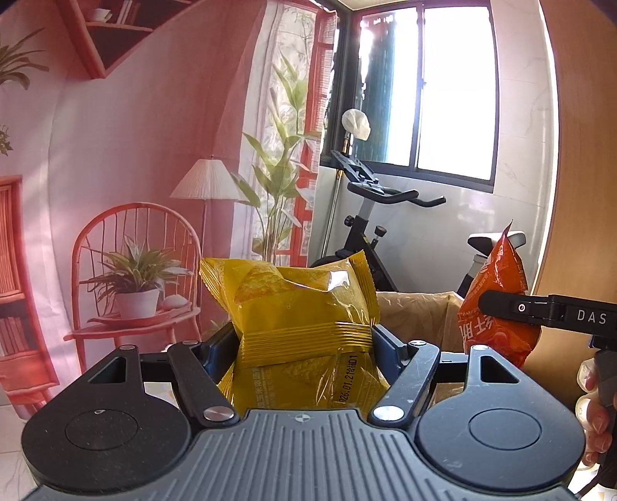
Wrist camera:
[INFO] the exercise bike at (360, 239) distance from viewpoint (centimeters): 131.4
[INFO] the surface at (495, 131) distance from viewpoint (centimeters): 109.5
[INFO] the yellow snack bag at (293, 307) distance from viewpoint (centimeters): 12.4
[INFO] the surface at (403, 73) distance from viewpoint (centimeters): 144.4
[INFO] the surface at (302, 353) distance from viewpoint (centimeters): 11.4
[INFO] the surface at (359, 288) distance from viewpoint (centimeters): 14.9
